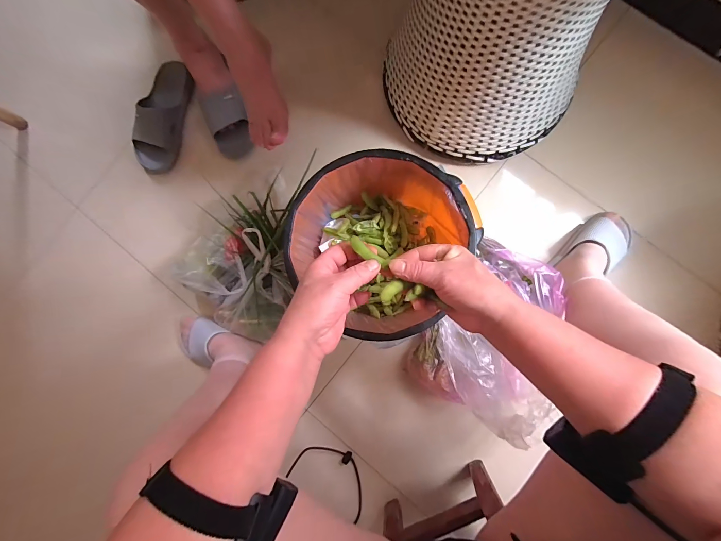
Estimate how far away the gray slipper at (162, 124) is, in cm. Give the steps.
Edges: (174, 61), (148, 173)
Physical size across the line of sight ≈ 28.4 cm
Apparent size = sqrt((174 - 148)^2 + (173 - 61)^2) = 115 px
Focal length ≈ 310 px
Depth = focal length * physical size / apparent size = 310 * 28.4 / 115 = 76.6 cm
